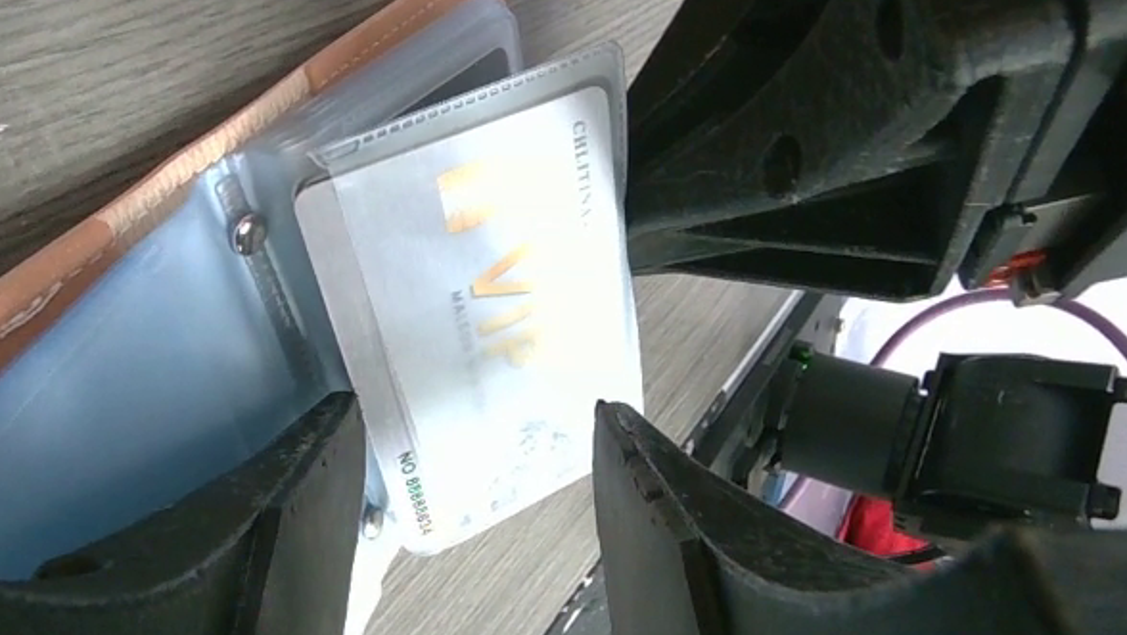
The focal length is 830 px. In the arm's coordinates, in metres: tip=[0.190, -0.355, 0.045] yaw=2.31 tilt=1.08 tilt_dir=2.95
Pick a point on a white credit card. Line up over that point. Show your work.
White credit card: at (464, 236)
Going straight down, the gripper lands at: (463, 409)
Offset right in the picture ~ -0.004 m
Offset up in the picture ~ 0.033 m
Picture right, in the arm's axes = (cos(yaw), sin(yaw)) = (cos(2.31), sin(2.31)) = (-0.674, 0.739)
Picture up, in the arm's axes = (-sin(yaw), cos(yaw)) = (-0.739, -0.674)
Move = offset right * picture right + offset up * picture up = -0.004 * (-0.674, 0.739) + 0.033 * (-0.739, -0.674) = (-0.022, -0.025) m
Goal = tip + move = (0.190, -0.355) + (-0.022, -0.025) = (0.168, -0.380) m
Length of the move = sqrt((-0.022)**2 + (-0.025)**2) = 0.033 m
Lined up already (within 0.02 m)? 0.033 >= 0.02, so no
